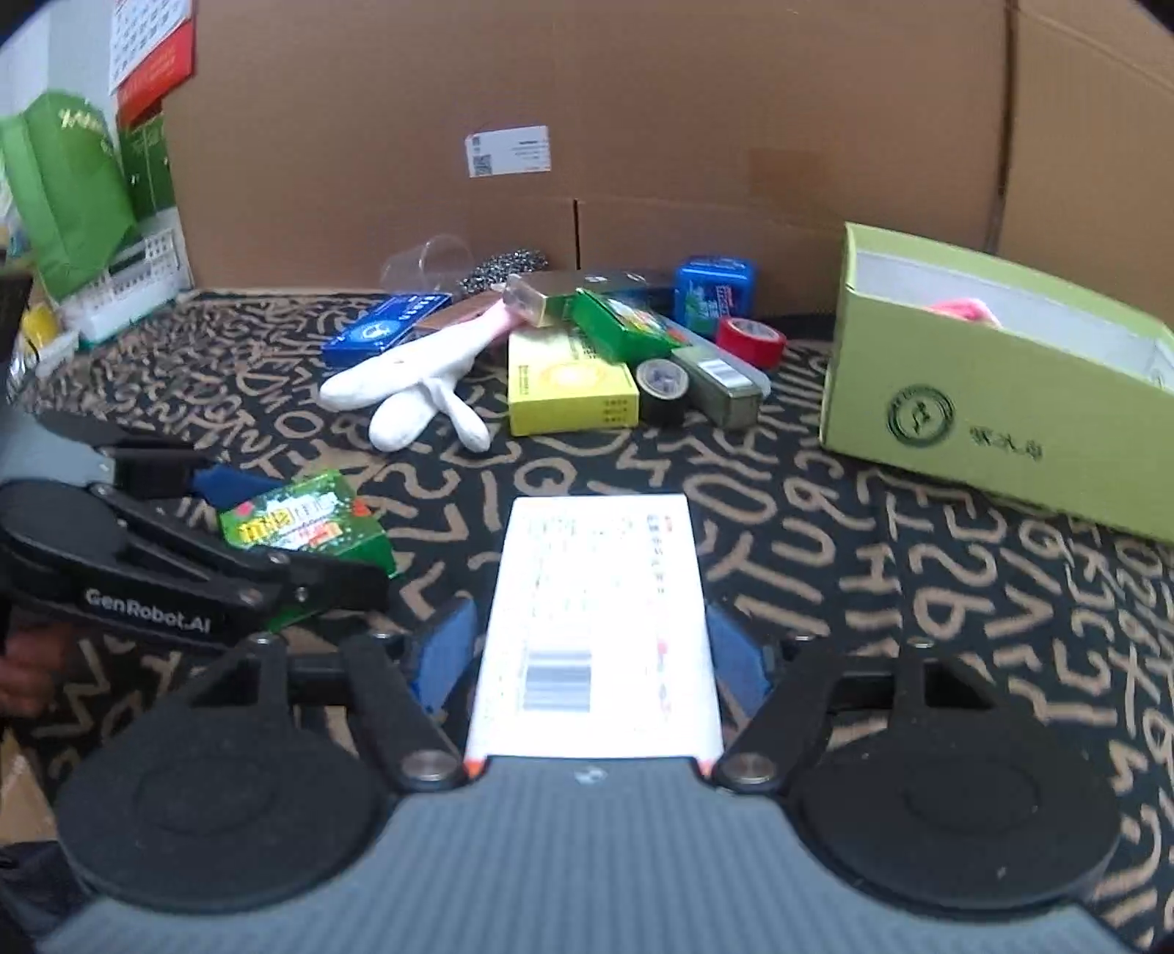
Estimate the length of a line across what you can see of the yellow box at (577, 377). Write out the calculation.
Actual span ≈ 6.4 cm
Edges: (508, 383), (629, 373)
Span in pixels = √((629 - 508)² + (383 - 373)²) = 121 px
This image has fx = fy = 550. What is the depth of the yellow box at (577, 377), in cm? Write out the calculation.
Distance = focal length × actual span / span in pixels = 550 × 6.4 / 121 = 29.1 cm
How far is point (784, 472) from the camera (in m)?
0.246
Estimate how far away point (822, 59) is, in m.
0.269
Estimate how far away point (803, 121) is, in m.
0.305
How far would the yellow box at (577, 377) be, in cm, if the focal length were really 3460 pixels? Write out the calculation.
Distance = focal length × actual span / span in pixels = 3460 × 6.4 / 121 = 183.0 cm
